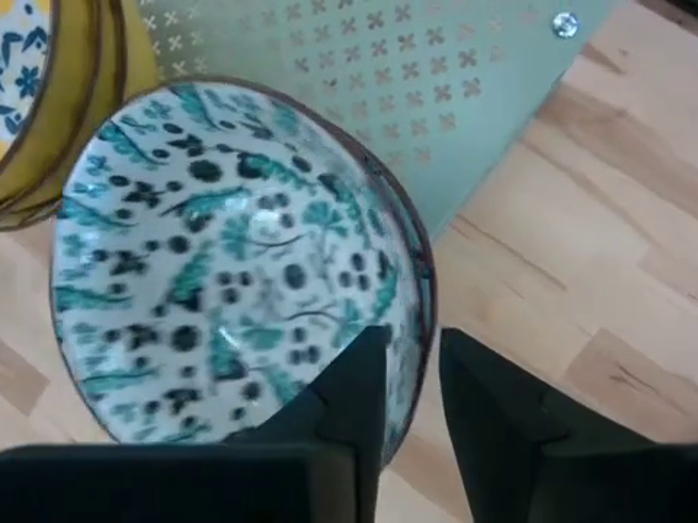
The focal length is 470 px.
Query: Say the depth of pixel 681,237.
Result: 28.3 centimeters
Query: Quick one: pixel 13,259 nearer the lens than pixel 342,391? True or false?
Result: false
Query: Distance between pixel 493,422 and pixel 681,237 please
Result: 28.2 centimeters
